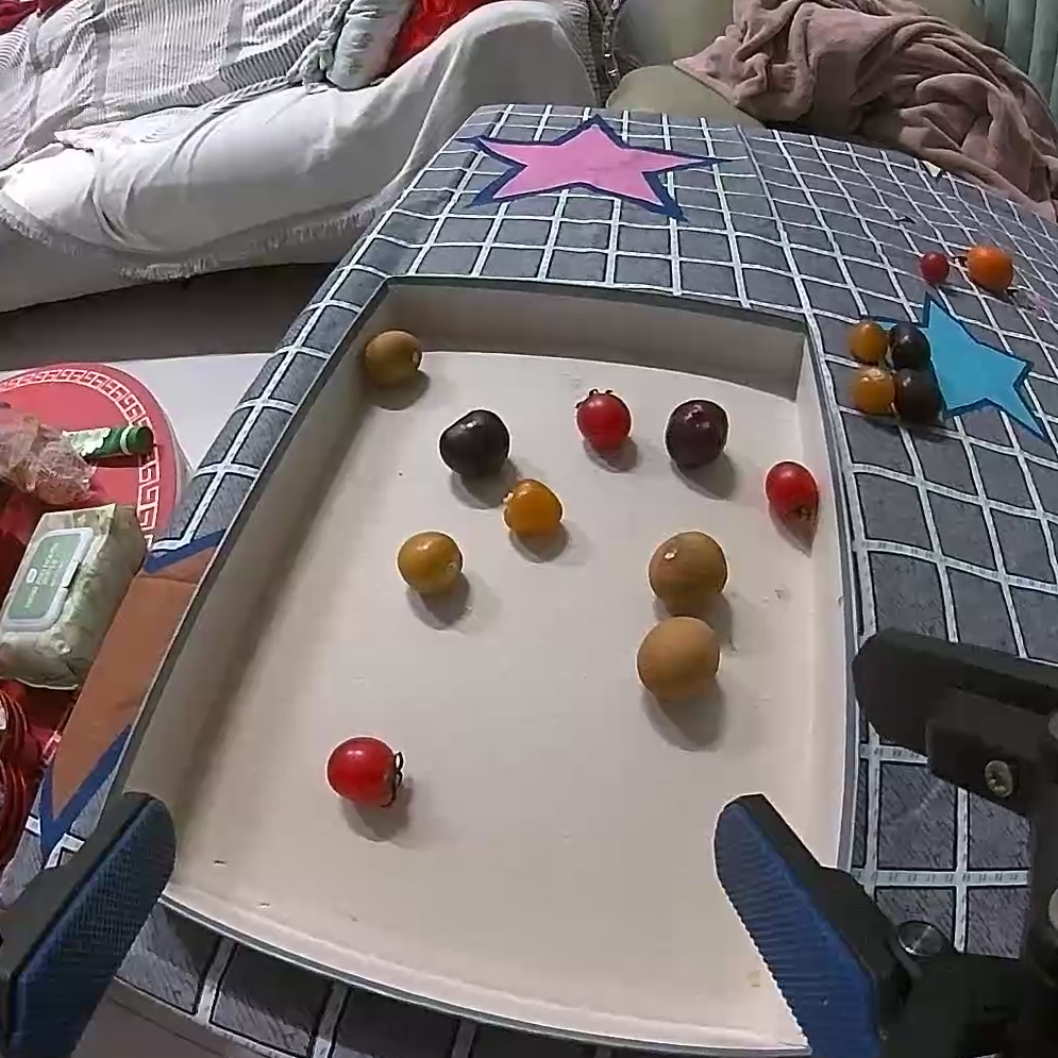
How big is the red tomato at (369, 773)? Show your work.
Actual size ≈ 2.2 cm
Edge pixels: (331, 754), (397, 787)
Apparent size = √((397 − 331)² + (787 − 754)²) = 74 px
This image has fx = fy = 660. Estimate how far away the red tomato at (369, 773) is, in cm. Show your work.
Depth = focal length × actual size / apparent size = 660 × 2.2 / 74 = 19.6 cm
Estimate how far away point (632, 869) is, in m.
0.178
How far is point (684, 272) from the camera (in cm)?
33.6
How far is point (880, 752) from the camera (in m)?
0.184
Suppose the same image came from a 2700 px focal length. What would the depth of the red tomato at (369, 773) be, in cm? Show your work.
Depth = focal length × actual size / apparent size = 2700 × 2.2 / 74 = 80.3 cm
